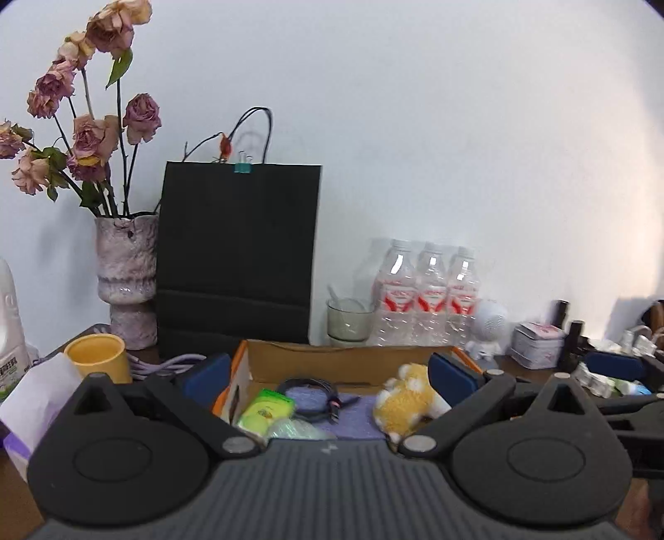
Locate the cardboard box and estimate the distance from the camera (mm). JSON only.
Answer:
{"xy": [349, 359], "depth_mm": 461}

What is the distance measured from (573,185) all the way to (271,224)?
674mm

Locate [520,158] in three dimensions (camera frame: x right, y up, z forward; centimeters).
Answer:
(39.5, 24.9, 52.3)

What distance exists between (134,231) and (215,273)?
0.165m

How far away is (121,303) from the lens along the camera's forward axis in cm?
44.6

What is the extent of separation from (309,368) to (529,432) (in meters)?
0.425

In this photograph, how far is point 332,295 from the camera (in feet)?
1.900

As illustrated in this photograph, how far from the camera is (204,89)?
1.568 feet

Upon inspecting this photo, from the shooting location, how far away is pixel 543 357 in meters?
0.538

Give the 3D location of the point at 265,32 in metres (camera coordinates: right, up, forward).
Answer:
(-0.125, 0.477, 0.453)

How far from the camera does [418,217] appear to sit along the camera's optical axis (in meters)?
0.547

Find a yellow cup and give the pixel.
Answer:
(100, 357)

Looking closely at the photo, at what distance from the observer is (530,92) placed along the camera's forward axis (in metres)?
0.486

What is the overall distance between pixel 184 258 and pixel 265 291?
0.138 meters

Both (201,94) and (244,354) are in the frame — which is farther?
(201,94)

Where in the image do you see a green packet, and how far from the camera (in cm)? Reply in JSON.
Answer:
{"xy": [268, 409], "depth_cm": 34.5}

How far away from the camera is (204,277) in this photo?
0.449m

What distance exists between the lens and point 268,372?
17.86 inches

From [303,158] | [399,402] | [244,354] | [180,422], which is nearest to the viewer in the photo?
[180,422]

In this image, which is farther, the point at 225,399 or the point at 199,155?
the point at 199,155
